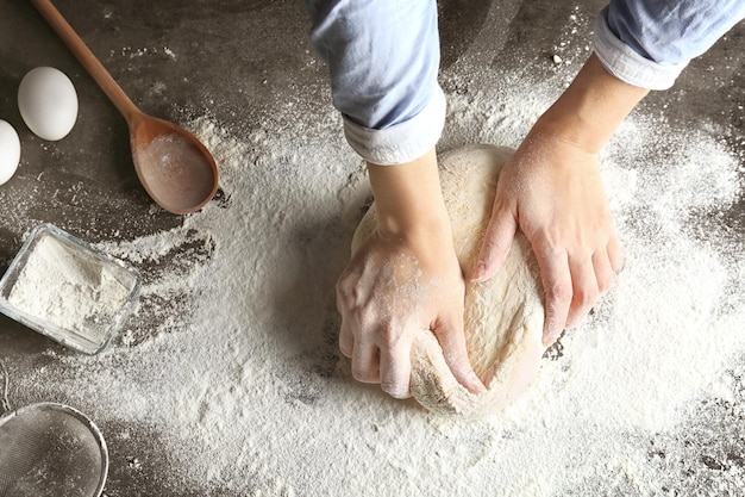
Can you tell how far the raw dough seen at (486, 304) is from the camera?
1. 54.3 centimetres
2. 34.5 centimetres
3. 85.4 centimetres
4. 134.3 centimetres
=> 3.
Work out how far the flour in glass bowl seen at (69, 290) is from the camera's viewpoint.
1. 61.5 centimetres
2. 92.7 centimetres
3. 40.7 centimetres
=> 2.
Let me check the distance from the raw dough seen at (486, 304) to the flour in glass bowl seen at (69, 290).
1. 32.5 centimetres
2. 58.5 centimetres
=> 1.
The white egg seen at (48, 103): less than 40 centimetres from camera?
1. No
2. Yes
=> 1.
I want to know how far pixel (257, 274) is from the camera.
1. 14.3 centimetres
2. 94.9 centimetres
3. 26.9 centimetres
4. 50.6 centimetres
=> 2.
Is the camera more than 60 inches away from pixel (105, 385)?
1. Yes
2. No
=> 2.
